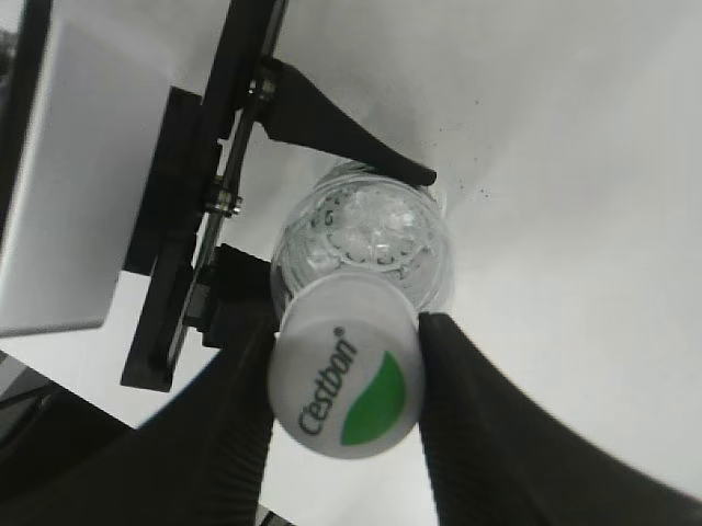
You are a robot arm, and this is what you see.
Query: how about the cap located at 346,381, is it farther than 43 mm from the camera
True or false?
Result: True
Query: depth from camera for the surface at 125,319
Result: 299 mm
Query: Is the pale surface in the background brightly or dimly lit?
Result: It is fairly brightly lit, with soft shading across it.
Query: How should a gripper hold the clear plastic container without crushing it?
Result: Grip it gently but firmly by the cap.
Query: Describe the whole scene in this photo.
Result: A clear plastic bottle with a white cap is seen from above, with the cap facing the camera, over a pale, plain surface. Dark gripper fingers reach in from the bottom, and a black mechanical part with a grey panel is at the left.
